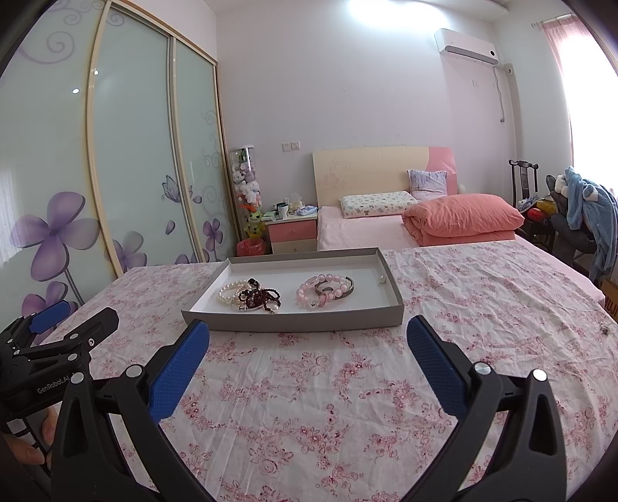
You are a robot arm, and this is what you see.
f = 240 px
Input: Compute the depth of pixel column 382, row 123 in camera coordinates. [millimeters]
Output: ~2057 millimeters
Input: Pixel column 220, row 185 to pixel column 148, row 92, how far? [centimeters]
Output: ~121 centimeters
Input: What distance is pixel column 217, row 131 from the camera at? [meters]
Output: ~2.07 meters
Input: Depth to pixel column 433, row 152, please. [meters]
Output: ~2.05 meters
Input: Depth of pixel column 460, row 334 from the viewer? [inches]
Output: ~10 inches
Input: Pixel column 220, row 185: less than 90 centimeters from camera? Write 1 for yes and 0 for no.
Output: 0
